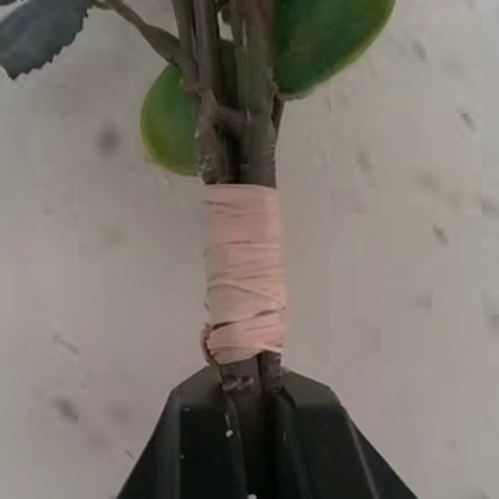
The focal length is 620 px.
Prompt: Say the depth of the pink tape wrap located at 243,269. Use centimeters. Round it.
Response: The camera is 9 centimeters from the pink tape wrap located at 243,269.

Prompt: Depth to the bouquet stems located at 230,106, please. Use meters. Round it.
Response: Looks like 0.09 meters.

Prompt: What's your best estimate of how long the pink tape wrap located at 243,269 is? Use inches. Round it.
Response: around 1 inch

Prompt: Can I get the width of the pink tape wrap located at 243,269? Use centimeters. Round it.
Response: It measures about 1 centimeter.

